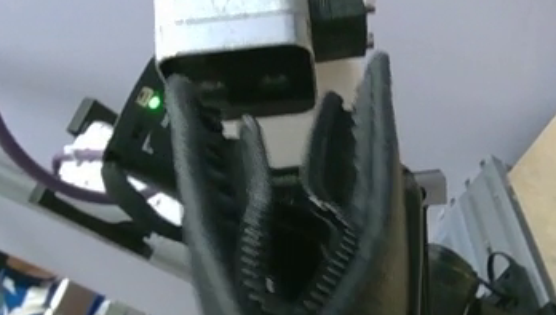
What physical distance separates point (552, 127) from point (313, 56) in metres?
0.572

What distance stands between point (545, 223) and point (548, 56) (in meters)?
0.188

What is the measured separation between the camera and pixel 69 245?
1065 millimetres

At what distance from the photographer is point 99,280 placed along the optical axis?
3.704 feet

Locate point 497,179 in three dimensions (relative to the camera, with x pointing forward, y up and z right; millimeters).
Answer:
(740, -24, 241)

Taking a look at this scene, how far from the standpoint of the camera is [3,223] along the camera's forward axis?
107.9 centimetres

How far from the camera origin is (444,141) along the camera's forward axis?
766mm

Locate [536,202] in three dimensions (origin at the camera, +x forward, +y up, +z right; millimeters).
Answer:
(657, -43, 253)

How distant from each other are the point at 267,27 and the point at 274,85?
20mm

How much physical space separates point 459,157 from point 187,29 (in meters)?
0.627

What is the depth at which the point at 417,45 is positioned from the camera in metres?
0.717

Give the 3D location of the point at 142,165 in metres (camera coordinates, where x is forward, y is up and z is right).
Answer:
(0.289, -0.004, -0.053)

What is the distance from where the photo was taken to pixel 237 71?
196 mm

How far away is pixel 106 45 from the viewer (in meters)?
0.756

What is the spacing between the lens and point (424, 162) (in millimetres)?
784

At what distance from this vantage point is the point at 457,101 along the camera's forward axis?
2.430ft
